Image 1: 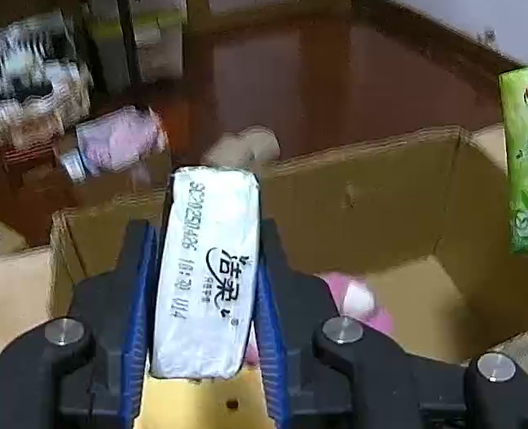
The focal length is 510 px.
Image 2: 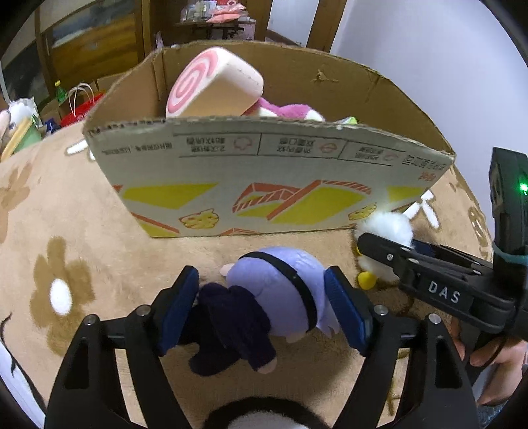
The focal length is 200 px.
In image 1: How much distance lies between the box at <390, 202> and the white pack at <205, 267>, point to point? 23.4 centimeters.
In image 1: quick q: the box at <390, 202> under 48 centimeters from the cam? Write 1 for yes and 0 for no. 1
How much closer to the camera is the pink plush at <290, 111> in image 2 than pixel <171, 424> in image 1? 5.9 centimeters.
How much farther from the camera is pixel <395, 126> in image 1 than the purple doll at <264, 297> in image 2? 129.9 centimeters.
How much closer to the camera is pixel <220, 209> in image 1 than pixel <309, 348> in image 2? 2.3 centimeters.
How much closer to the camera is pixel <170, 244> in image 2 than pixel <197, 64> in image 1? 153.5 centimeters.
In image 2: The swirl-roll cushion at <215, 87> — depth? 12.3 centimeters.
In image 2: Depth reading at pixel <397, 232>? 14.1 centimeters.
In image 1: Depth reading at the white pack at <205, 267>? 9.7 centimeters.
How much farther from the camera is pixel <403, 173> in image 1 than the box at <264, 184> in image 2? 19.3 centimeters.
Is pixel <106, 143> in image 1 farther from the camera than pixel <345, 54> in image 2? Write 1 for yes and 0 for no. 0
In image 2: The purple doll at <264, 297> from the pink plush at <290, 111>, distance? 15.4 centimeters.
